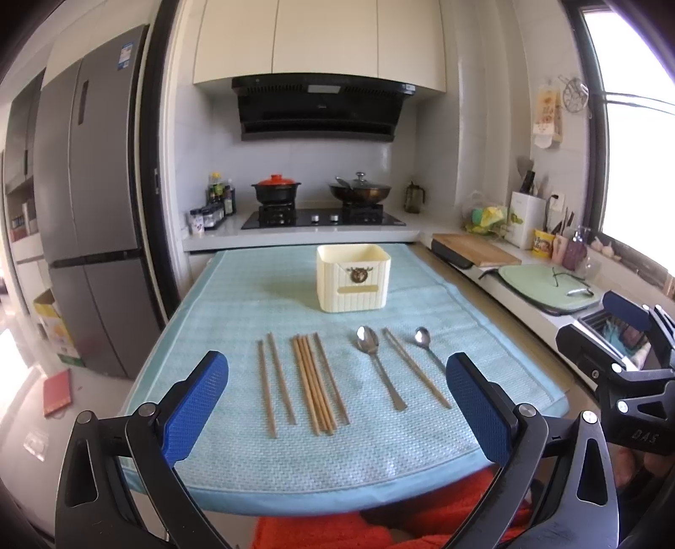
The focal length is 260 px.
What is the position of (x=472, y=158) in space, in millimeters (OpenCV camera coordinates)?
(674, -594, 1058)

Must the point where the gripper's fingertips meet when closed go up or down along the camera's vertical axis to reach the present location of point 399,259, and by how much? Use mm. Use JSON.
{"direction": "up", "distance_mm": 109}

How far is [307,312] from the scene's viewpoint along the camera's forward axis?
603 mm

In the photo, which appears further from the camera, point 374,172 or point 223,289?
point 374,172

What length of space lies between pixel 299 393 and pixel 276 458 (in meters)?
0.122

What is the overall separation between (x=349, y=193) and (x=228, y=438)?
3.602 feet

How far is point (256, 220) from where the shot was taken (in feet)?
3.894

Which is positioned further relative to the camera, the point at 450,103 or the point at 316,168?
the point at 316,168

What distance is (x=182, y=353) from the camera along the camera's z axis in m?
0.440

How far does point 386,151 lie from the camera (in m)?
1.455

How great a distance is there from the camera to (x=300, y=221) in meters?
1.174

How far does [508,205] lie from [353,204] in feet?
2.527

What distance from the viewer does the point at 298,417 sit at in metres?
0.339

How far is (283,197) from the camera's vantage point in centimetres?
117.9

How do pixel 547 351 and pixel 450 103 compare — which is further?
pixel 450 103

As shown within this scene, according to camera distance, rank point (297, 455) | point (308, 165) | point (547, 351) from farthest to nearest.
1. point (308, 165)
2. point (547, 351)
3. point (297, 455)

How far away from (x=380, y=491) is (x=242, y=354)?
0.341 metres

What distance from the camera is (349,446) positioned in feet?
0.955

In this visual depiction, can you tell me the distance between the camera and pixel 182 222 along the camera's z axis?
94.2 cm

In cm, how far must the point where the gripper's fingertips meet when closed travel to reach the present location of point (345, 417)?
26.6

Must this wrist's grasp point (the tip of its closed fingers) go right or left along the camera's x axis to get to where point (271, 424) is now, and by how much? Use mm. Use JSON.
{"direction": "left", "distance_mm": 90}

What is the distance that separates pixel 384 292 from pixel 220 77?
116.0 centimetres

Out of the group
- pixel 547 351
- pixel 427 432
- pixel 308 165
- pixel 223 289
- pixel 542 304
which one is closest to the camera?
pixel 427 432

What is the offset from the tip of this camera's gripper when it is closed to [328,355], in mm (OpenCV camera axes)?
(-13, 105, 336)

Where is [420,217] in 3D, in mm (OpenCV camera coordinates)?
(475, -348, 1376)

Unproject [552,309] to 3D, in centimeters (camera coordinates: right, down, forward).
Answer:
(52.1, 7.2, 46.1)

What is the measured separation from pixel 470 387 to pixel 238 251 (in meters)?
1.000
